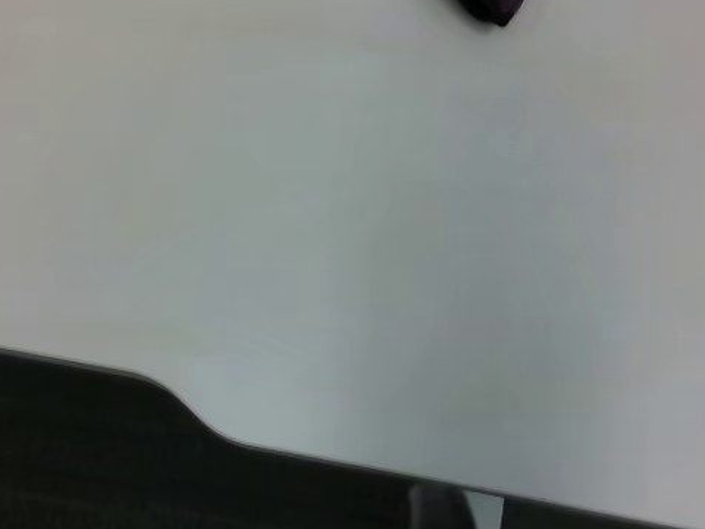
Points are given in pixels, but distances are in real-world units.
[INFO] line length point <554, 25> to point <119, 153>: 255 mm
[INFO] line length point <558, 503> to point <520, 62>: 242 mm
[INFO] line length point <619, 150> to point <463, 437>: 183 mm
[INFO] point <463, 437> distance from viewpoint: 445 mm
